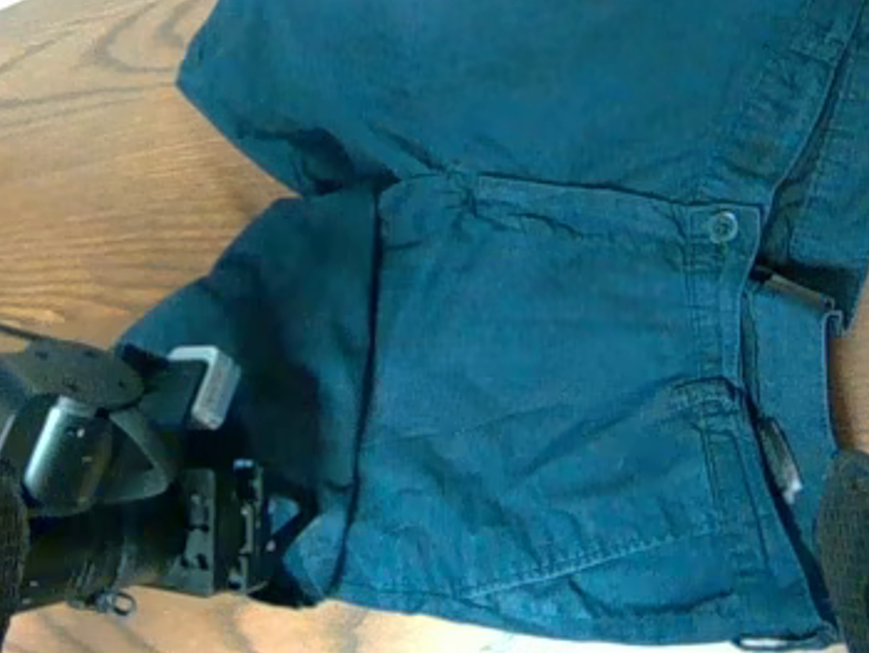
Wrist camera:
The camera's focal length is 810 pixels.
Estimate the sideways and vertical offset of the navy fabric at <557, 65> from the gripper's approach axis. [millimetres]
right 87 / down 50

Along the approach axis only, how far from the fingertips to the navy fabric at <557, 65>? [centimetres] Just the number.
43.6

